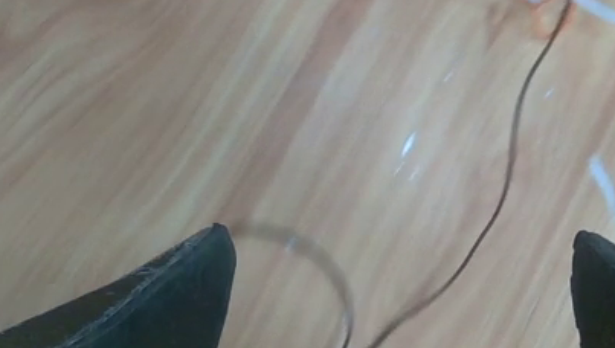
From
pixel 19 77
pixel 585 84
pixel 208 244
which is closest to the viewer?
pixel 208 244

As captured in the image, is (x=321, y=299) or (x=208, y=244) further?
(x=321, y=299)

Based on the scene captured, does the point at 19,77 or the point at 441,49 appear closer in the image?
the point at 19,77

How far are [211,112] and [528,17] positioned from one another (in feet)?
0.525

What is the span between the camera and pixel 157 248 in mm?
282

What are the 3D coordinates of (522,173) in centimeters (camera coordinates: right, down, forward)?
(10.5, 0.0, 31.1)

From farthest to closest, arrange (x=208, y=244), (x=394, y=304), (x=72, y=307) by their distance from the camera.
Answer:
1. (x=394, y=304)
2. (x=208, y=244)
3. (x=72, y=307)

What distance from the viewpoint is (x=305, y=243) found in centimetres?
29.2

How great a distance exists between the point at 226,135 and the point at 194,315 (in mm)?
167

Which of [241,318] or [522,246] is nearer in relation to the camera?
[241,318]

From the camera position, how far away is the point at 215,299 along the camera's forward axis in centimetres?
14.2

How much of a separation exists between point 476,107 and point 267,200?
108 millimetres

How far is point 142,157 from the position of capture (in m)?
0.283

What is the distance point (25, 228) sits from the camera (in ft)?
0.901

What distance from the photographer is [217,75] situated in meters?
0.289

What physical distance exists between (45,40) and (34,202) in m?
0.064

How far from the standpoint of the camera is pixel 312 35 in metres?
0.296

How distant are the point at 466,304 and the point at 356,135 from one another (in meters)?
0.094

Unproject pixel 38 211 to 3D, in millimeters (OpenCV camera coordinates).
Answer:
(-103, 15, 276)

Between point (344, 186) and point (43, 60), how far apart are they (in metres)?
0.132

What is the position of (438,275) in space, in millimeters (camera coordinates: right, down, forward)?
(61, 47, 301)

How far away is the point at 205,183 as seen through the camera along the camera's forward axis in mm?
286

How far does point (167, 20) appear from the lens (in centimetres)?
28.7
